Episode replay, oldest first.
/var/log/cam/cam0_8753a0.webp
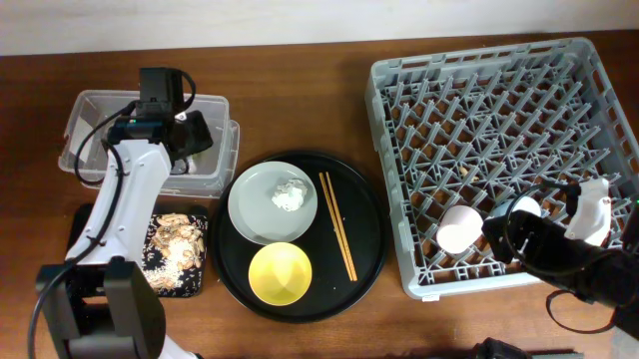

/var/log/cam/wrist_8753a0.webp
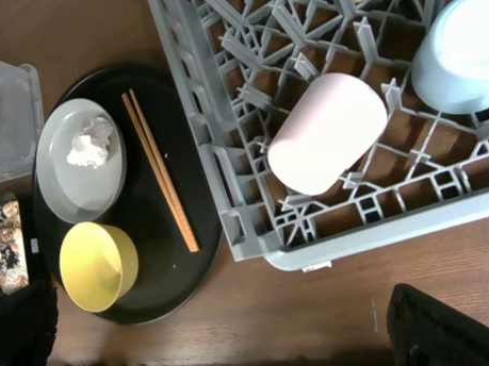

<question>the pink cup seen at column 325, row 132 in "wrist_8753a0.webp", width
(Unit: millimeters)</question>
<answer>Looks like 67 millimeters.</answer>
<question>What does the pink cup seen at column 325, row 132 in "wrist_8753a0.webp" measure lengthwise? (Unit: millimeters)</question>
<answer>Maybe 104 millimeters.</answer>
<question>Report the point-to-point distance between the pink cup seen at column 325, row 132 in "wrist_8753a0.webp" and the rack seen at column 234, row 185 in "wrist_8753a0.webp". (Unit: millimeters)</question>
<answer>approx 107 millimeters</answer>
